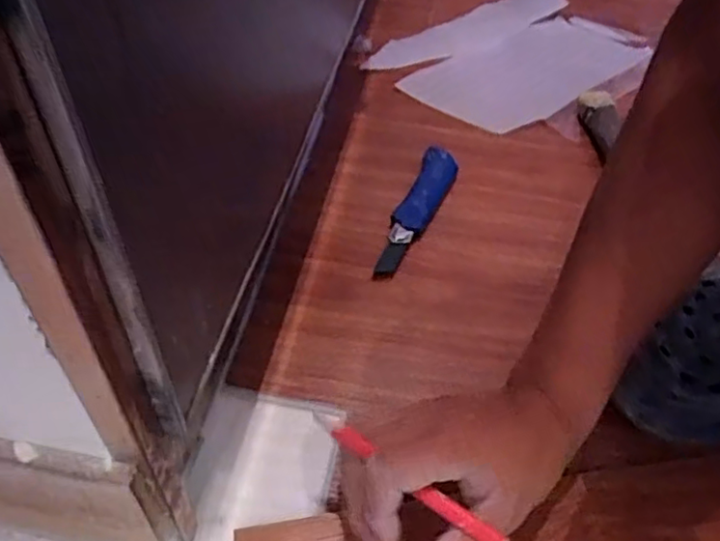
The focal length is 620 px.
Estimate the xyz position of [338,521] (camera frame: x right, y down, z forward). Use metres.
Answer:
(-0.014, 0.162, 0.402)

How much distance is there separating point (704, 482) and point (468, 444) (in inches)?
7.81

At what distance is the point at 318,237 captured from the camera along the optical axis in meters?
0.567

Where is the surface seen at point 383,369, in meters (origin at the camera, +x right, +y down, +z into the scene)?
(0.018, 0.076, 0.476)

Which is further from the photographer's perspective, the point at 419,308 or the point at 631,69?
the point at 631,69

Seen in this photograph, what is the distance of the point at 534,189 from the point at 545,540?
1.142 ft

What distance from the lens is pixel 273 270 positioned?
549 mm

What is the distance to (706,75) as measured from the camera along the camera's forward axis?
1.100 feet

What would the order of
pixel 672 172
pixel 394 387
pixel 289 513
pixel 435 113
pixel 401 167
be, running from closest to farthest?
pixel 672 172, pixel 289 513, pixel 394 387, pixel 401 167, pixel 435 113

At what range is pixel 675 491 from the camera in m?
0.420

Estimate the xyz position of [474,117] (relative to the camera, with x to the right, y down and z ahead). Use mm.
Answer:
(129, -173, 703)

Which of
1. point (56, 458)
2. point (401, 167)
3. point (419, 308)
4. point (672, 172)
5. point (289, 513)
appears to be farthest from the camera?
point (401, 167)

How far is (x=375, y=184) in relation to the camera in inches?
24.23

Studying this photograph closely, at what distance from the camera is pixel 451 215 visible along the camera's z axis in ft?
1.917

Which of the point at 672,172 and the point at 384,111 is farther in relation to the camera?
the point at 384,111

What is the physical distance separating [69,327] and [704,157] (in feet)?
1.086

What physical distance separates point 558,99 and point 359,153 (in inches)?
9.77

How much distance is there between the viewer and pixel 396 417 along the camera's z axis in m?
0.385

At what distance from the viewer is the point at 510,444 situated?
1.163 ft

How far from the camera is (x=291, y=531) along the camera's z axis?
395mm

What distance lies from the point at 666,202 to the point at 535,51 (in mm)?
499

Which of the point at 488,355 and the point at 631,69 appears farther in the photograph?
the point at 631,69

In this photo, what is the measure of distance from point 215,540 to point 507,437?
193mm
